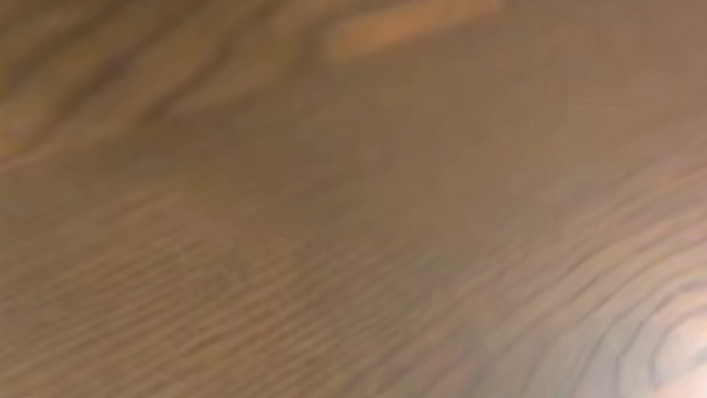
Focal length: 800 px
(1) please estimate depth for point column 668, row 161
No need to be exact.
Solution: 0.41 m
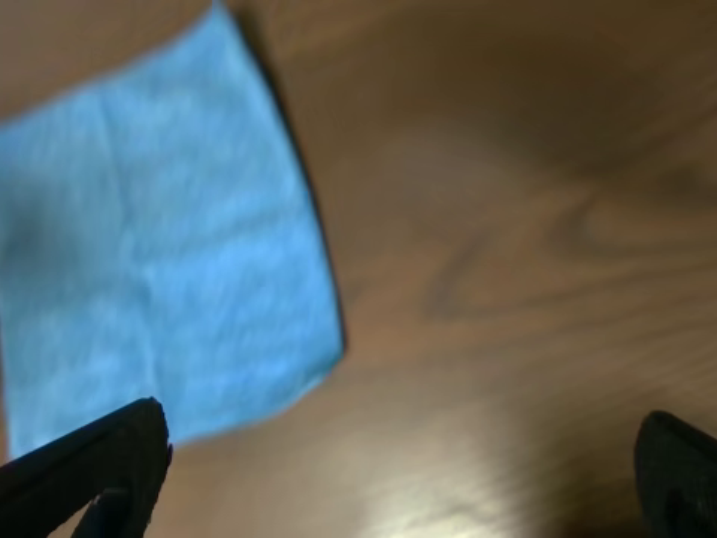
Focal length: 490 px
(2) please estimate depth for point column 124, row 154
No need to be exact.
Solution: 0.40 m
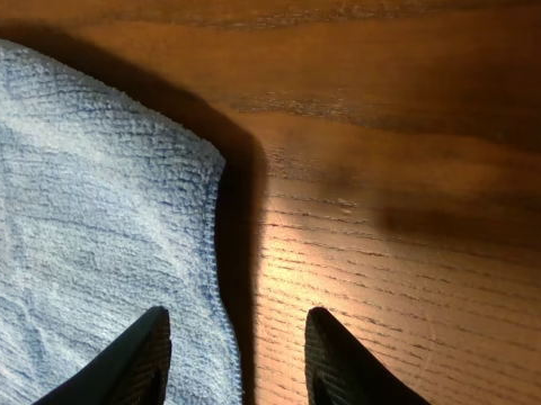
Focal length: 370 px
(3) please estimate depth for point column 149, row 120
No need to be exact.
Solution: 0.13 m
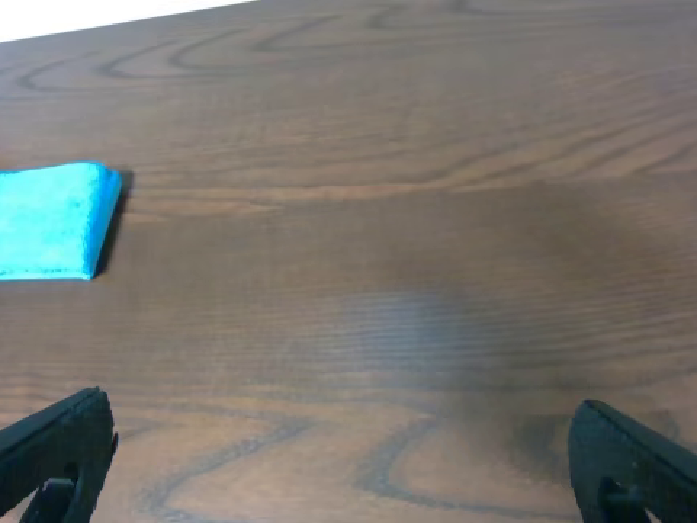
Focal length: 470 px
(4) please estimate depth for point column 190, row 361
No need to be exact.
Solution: 0.34 m
